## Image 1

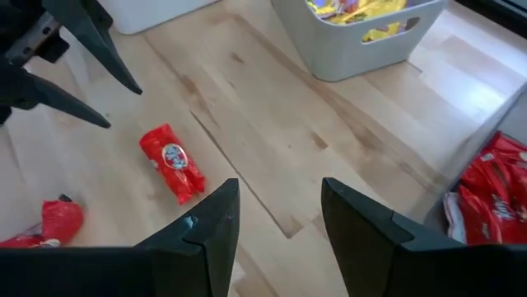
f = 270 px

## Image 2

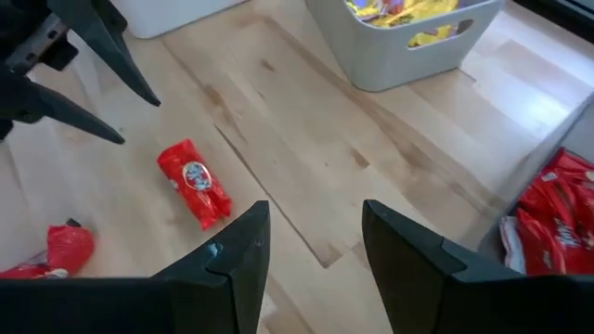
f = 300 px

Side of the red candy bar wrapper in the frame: left.
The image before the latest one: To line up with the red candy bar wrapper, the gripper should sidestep left.
